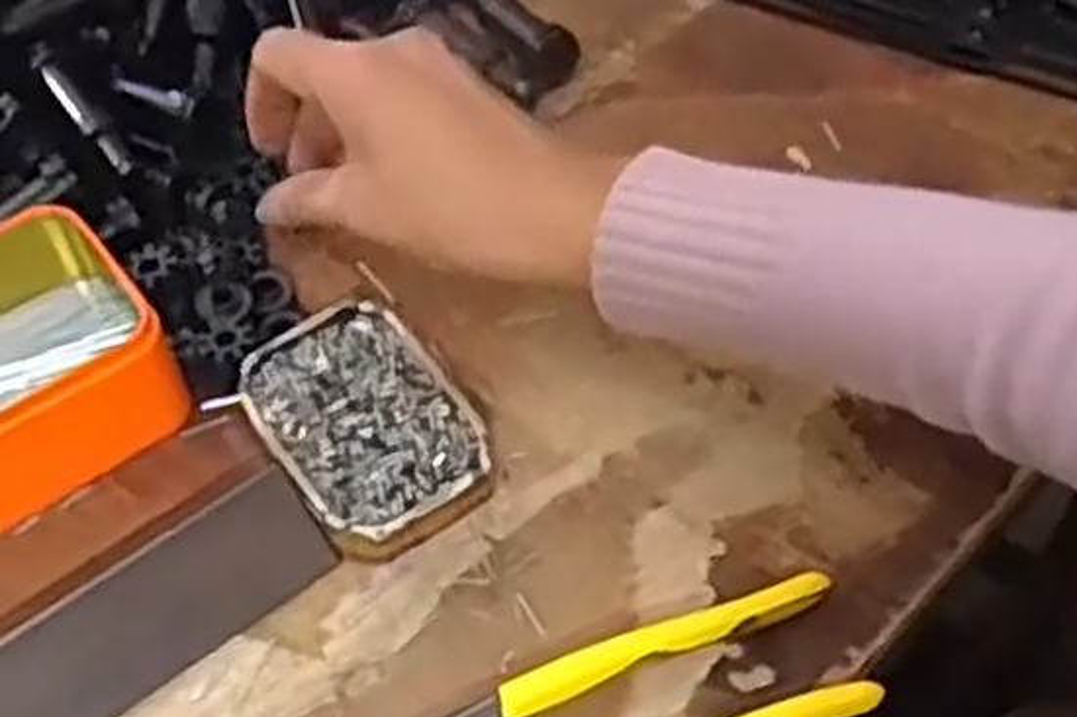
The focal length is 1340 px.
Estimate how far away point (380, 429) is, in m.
0.440
